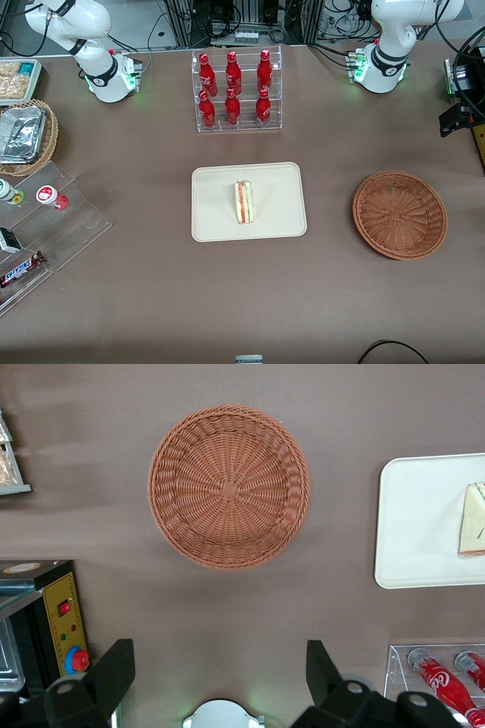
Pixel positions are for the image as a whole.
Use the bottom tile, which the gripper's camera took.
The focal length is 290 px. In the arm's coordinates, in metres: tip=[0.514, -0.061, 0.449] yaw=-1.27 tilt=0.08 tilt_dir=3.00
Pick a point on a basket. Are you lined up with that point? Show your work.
Basket: at (229, 488)
Going straight down, the gripper lands at: (244, 524)
Gap right in the picture ~ -0.029 m
Gap up in the picture ~ 0.072 m
Picture right, in the arm's axes = (cos(yaw), sin(yaw)) = (cos(-1.27), sin(-1.27)) = (0.296, -0.955)
Picture up, in the arm's axes = (-sin(yaw), cos(yaw)) = (0.955, 0.296)
Move = gap right * picture right + gap up * picture up = -0.029 * (0.296, -0.955) + 0.072 * (0.955, 0.296) = (0.060, 0.049) m
Goal = tip + move = (0.514, -0.061) + (0.060, 0.049) = (0.574, -0.012) m
Distance to move = sqrt(0.060**2 + 0.049**2) = 0.077 m
Lined up (within 0.02 m)? 0.077 >= 0.02, so no
